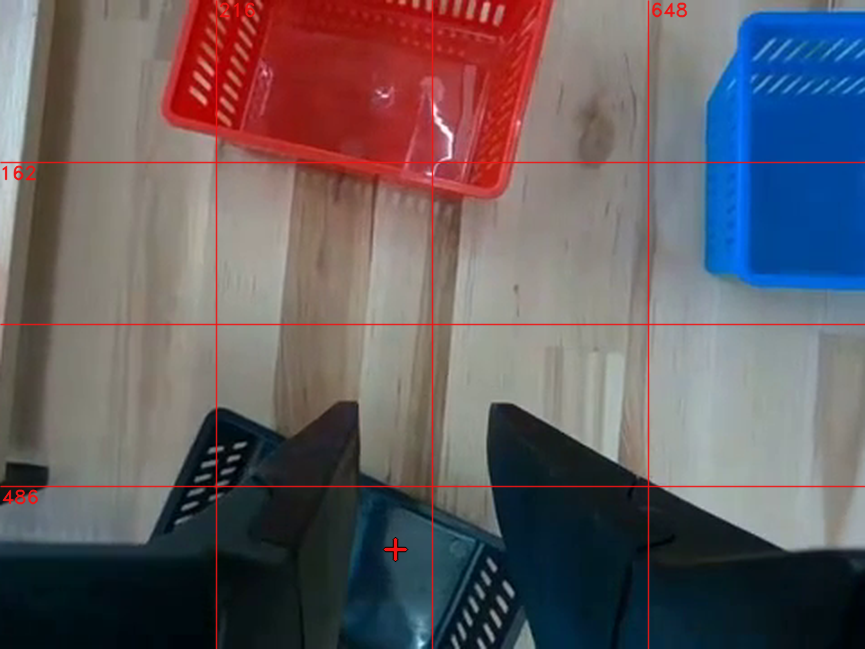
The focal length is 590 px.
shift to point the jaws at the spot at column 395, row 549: left: 0cm, down: 15cm
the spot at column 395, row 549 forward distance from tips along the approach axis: 15cm
